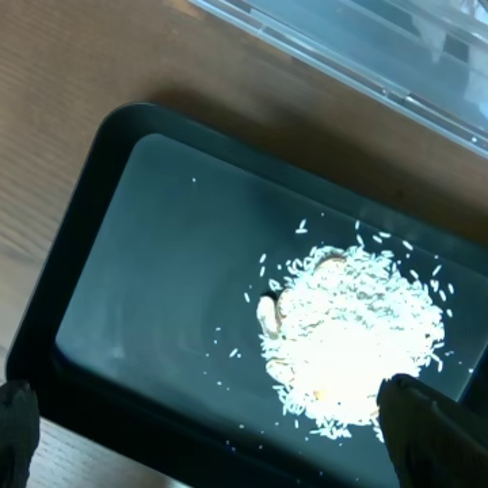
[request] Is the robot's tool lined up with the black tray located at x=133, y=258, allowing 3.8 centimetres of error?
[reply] Nope.
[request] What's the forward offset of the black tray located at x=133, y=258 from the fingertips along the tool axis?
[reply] 17.6 centimetres.
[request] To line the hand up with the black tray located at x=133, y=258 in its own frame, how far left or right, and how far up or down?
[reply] Left by 4.4 centimetres, down by 5.8 centimetres.
